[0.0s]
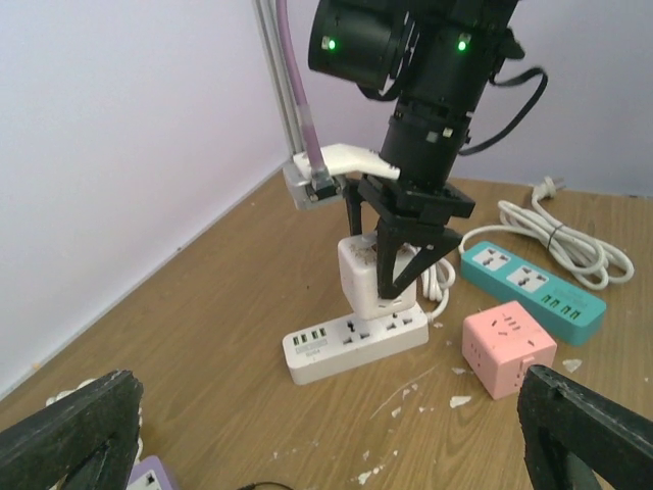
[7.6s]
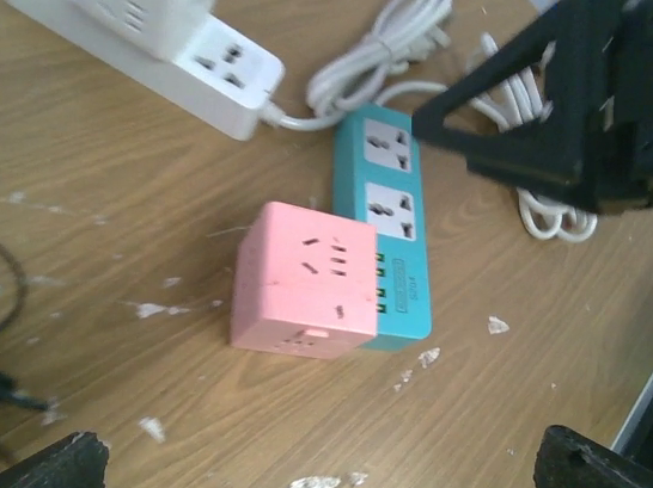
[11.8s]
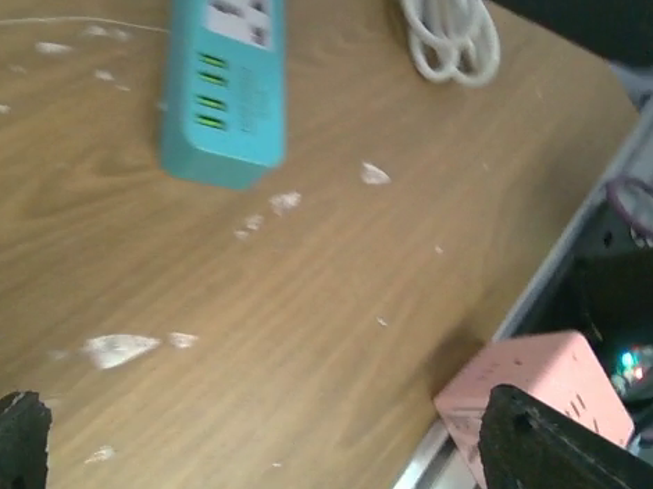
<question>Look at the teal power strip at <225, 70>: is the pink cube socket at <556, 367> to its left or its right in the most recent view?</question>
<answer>right</answer>
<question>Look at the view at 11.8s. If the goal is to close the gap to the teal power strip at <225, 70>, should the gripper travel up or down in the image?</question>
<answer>up</answer>
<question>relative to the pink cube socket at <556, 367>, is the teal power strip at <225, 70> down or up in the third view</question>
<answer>up</answer>
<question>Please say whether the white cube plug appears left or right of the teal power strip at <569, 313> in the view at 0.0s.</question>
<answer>left</answer>
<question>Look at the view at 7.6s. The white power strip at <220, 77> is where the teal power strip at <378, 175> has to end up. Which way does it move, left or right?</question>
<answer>left</answer>
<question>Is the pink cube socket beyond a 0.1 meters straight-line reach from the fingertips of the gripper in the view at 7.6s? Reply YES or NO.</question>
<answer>YES</answer>
